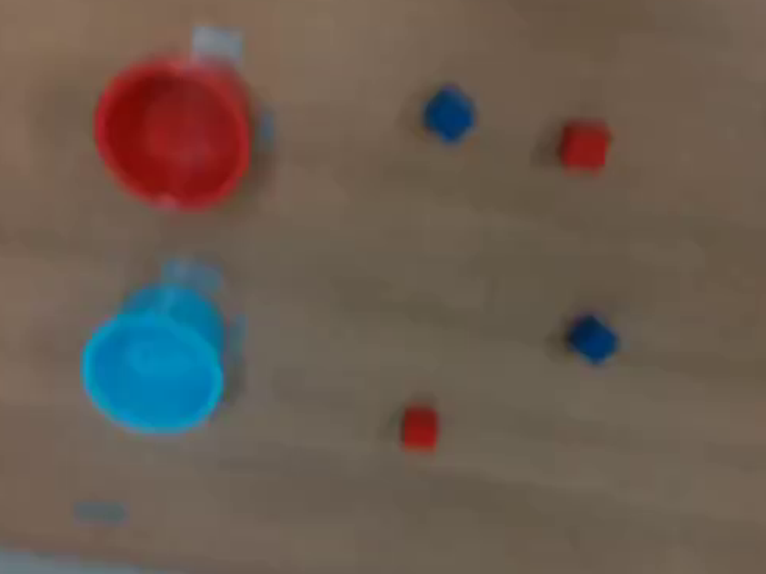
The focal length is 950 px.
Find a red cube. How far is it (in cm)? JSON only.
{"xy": [585, 141], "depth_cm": 63.3}
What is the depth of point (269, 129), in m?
0.660
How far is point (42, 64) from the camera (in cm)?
64.2
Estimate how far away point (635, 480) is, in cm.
81.0
